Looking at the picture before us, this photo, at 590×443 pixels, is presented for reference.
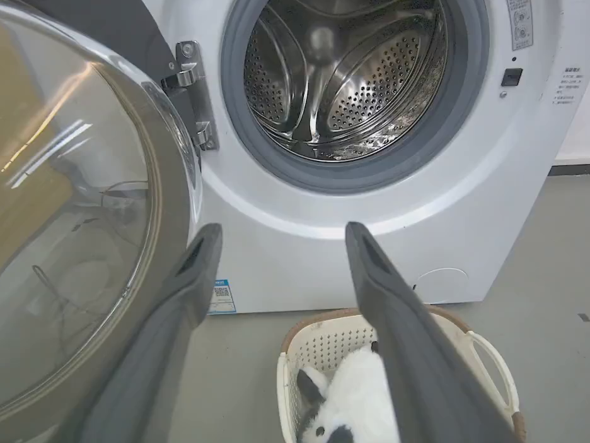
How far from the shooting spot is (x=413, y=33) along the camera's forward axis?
0.67 meters

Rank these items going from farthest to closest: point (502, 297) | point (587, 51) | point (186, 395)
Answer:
point (502, 297) > point (186, 395) > point (587, 51)

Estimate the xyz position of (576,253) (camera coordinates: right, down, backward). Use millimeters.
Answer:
(735, 85, -788)

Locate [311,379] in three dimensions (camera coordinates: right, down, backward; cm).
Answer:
(2.7, 27.2, -53.3)

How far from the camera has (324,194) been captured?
0.50 metres

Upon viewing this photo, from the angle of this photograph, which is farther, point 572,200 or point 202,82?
point 572,200

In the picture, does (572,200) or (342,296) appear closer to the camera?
(342,296)

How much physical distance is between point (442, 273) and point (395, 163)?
263mm

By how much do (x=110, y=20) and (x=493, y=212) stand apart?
574 mm

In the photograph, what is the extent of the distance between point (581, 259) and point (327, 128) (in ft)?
2.41

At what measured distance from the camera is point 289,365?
477 millimetres

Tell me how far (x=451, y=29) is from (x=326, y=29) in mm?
382

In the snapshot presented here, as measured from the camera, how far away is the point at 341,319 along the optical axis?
521 millimetres

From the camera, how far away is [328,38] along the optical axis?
0.69 m

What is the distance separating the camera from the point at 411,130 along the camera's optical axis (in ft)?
1.55

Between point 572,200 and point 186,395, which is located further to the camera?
point 572,200

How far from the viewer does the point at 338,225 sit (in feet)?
1.76

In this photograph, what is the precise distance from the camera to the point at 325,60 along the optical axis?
72.1 centimetres

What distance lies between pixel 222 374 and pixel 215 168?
1.321 ft

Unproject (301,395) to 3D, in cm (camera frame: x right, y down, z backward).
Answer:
(1.1, 30.0, -53.5)

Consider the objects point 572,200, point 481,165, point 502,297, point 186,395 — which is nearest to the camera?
point 481,165

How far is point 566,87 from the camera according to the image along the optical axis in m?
0.38

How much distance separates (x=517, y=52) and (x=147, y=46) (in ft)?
1.42
